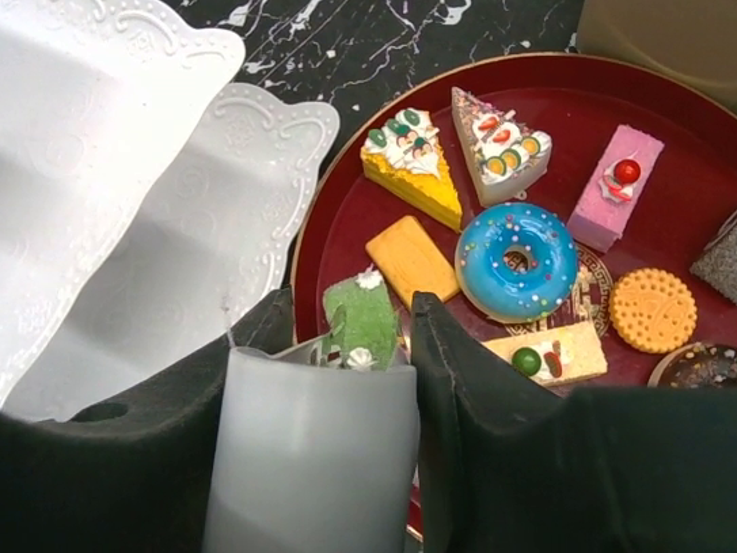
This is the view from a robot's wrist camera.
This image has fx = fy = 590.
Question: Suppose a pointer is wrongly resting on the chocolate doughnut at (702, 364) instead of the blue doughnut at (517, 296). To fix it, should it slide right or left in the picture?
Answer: Left.

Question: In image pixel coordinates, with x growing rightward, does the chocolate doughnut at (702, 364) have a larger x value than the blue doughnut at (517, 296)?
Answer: Yes.

